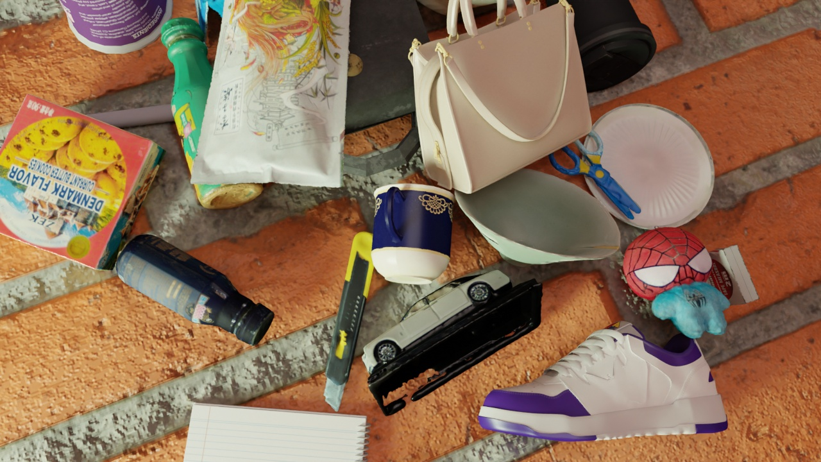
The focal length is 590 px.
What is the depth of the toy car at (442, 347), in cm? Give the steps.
Opposite edges: (368, 387), (540, 283)
True size across the line of sight ≈ 20.3 cm
Size in pixels = sqrt((540 - 368)^2 + (387 - 283)^2) = 201 px
Distance from the camera = focal length * true size / size in pixels = 590 * 20.3 / 201 = 59.6 cm
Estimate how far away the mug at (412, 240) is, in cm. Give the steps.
Opposite edges: (413, 184), (413, 284)
True size across the line of sight ≈ 10.2 cm
Size in pixels = 284 - 184 = 100 px
Distance from the camera = focal length * true size / size in pixels = 590 * 10.2 / 100 = 60.2 cm
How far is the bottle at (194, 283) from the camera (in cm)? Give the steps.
Opposite edges: (122, 248), (267, 330)
True size across the line of sight ≈ 16.8 cm
Size in pixels = sqrt((267 - 122)^2 + (330 - 248)^2) = 167 px
Distance from the camera = focal length * true size / size in pixels = 590 * 16.8 / 167 = 59.4 cm
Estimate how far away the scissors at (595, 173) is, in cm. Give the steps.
Opposite edges: (587, 135), (634, 218)
True size across the line of sight ≈ 10.7 cm
Size in pixels = sqrt((634 - 587)^2 + (218 - 135)^2) = 95 px
Distance from the camera = focal length * true size / size in pixels = 590 * 10.7 / 95 = 66.5 cm
